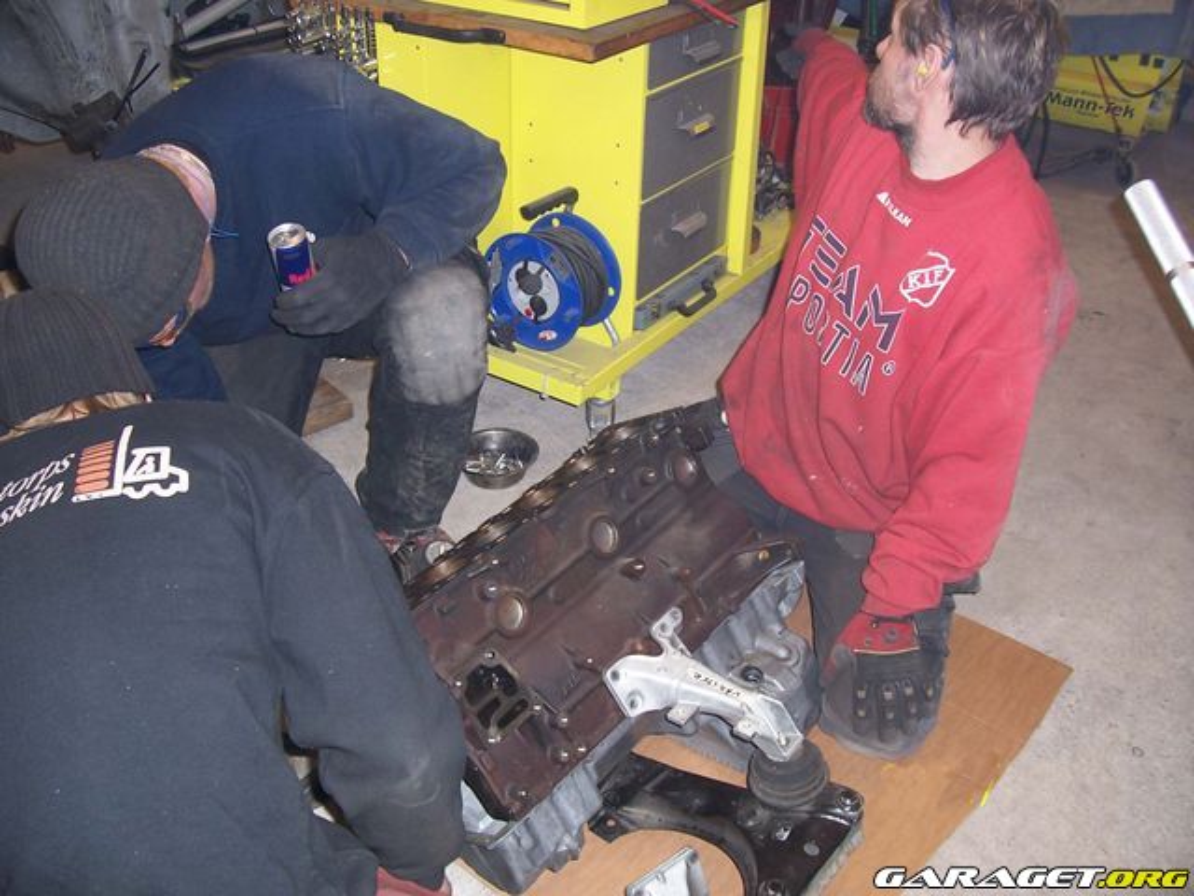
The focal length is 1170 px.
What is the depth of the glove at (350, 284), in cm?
162.0
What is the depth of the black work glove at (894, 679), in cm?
154.0
